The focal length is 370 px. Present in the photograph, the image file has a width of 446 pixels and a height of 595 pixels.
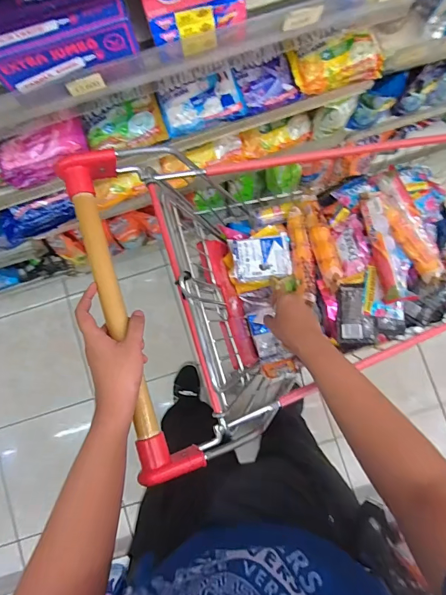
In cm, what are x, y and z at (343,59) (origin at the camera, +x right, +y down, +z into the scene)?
(23.5, -46.6, 72.6)

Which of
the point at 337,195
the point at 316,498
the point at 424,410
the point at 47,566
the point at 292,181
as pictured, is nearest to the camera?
the point at 47,566

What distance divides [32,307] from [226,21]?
133.6 centimetres

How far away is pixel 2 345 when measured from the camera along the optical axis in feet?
4.944

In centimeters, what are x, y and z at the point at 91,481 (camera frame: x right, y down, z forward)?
(-13.1, 18.2, 36.8)

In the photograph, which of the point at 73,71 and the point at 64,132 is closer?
the point at 73,71

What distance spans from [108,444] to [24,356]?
1.325 meters

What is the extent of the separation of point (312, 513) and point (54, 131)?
760 millimetres

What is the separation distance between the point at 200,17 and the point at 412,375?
1.322m

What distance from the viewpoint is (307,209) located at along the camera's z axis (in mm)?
767

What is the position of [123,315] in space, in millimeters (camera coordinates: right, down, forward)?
(-126, 23, 468)

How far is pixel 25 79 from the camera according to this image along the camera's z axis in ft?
1.711

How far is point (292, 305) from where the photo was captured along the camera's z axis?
1.836 ft

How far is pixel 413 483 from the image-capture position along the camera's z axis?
1.197 feet

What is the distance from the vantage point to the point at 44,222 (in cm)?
88.7

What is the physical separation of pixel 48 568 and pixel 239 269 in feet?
1.789

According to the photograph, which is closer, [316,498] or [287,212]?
[316,498]

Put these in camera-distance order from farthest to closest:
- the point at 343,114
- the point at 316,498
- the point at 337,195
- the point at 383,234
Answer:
the point at 343,114, the point at 337,195, the point at 383,234, the point at 316,498

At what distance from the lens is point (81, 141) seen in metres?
0.732

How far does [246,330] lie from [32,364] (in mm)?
1120

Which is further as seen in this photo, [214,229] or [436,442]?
[436,442]

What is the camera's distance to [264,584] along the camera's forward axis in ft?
1.047

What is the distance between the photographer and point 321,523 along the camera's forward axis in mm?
440
